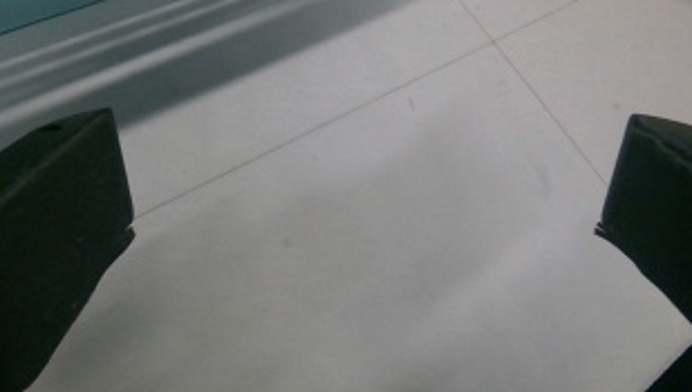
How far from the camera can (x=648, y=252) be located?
3.19 inches

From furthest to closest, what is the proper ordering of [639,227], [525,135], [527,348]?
[525,135] > [527,348] > [639,227]

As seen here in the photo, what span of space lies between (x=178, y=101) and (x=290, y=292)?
6.1 cm

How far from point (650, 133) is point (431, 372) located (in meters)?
0.08

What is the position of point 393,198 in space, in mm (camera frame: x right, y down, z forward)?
(13, 0, 140)

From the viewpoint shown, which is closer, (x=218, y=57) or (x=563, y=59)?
(x=218, y=57)

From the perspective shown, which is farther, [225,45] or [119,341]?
[225,45]

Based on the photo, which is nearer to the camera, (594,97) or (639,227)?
(639,227)

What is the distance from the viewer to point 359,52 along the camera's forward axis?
6.06 inches

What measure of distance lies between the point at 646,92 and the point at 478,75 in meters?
0.07

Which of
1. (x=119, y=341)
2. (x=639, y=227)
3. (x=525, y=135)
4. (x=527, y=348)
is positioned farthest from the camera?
(x=525, y=135)

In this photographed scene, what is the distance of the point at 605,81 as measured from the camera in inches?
6.83

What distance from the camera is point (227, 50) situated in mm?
143

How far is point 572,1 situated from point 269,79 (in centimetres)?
12.4

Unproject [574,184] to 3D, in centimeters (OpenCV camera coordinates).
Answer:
(7.2, -0.4, 15.5)

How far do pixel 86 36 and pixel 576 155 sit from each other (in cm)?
15.5

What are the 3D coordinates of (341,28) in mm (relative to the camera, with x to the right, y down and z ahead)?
(-1, -55, 156)

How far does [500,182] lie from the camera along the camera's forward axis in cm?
14.9

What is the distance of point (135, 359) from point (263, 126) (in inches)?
2.66

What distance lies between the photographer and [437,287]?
0.13 m

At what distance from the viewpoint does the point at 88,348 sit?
0.360ft

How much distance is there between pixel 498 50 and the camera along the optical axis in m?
0.17

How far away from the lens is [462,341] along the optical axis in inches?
5.12
